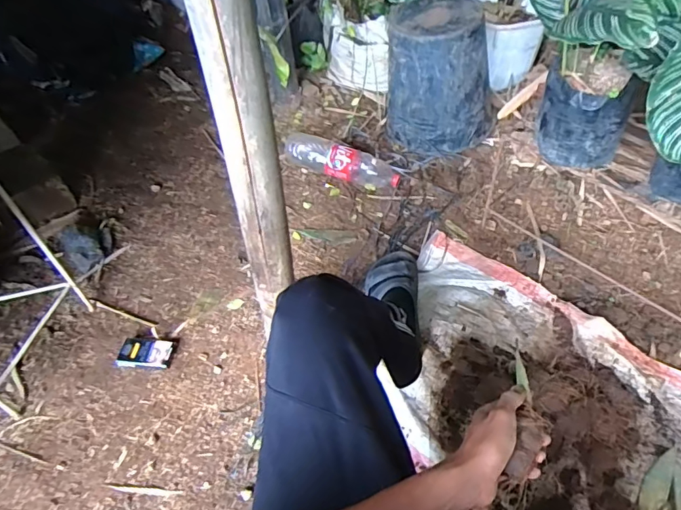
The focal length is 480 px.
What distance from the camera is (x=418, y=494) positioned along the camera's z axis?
410 millimetres

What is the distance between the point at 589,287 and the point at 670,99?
53.8 centimetres

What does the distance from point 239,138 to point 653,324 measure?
2.933 feet

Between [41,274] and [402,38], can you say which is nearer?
[41,274]

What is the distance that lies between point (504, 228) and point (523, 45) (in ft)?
2.179

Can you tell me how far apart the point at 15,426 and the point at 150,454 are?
9.67 inches

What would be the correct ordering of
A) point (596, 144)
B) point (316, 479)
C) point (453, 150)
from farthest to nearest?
point (453, 150)
point (596, 144)
point (316, 479)

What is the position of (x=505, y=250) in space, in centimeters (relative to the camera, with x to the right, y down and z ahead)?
(39.1, -1.0, 110.5)

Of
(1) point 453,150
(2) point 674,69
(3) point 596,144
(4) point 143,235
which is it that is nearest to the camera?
(2) point 674,69

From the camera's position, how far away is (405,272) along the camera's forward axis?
1.024m

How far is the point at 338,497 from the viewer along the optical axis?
0.434m

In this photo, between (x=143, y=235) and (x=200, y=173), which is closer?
(x=143, y=235)

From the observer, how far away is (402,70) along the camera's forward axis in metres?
1.280

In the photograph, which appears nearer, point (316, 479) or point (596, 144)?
point (316, 479)

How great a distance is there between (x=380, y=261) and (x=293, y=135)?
1.773ft

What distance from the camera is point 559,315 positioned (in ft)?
3.180

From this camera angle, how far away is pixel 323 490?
1.423ft

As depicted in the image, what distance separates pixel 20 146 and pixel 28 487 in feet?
2.866

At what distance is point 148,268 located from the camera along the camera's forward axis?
1159 mm

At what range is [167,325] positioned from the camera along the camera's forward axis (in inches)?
41.10

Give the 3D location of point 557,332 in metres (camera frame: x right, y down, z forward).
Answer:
(0.450, 0.160, 0.949)

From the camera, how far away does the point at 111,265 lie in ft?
3.789

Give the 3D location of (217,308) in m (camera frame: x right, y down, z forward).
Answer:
(-0.262, 0.119, 1.066)
